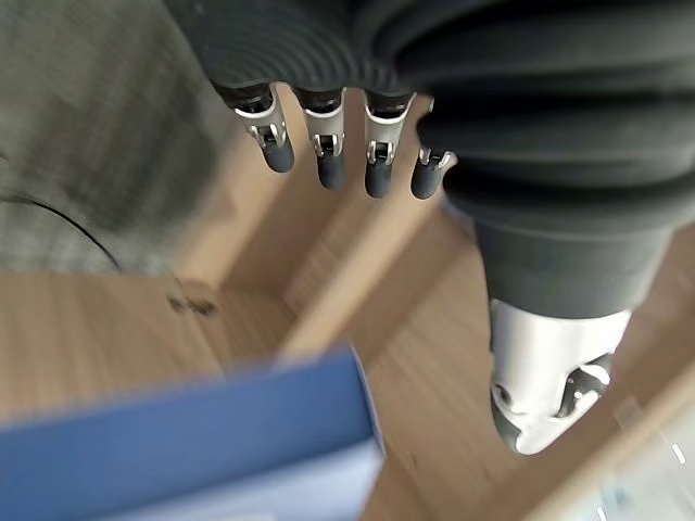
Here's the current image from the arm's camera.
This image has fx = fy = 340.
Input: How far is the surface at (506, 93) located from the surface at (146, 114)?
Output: 777 mm.
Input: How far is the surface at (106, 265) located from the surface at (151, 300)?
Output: 136 mm.
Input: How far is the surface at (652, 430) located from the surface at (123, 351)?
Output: 728 mm.
